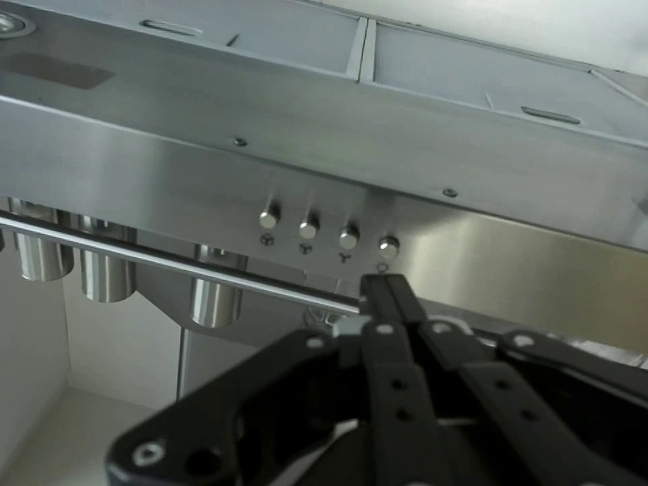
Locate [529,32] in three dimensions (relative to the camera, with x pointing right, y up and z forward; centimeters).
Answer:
(24.2, 25.0, 60.7)

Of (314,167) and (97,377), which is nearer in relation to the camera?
(314,167)

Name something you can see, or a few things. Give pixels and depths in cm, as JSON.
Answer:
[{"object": "stove fan hood", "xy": [137, 158], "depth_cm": 20.3}, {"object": "rail", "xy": [110, 246], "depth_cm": 25.0}]

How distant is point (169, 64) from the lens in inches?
10.82

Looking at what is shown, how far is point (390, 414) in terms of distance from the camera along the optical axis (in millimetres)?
88

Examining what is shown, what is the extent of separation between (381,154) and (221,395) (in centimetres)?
15.8

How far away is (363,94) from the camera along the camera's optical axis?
30.4 cm

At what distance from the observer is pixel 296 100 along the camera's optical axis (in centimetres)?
26.8

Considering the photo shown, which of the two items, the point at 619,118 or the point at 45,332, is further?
the point at 45,332

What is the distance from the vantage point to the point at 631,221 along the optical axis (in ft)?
0.74

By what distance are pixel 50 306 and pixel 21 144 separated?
2.550ft

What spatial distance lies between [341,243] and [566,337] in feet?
0.38

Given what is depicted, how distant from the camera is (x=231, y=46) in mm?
335

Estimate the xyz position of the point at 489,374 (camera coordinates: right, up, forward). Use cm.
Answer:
(3.3, -2.6, 10.1)

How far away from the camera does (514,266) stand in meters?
0.21

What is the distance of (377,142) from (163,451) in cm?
18.6

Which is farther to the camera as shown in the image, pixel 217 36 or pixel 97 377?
pixel 97 377

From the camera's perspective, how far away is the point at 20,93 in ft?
0.66
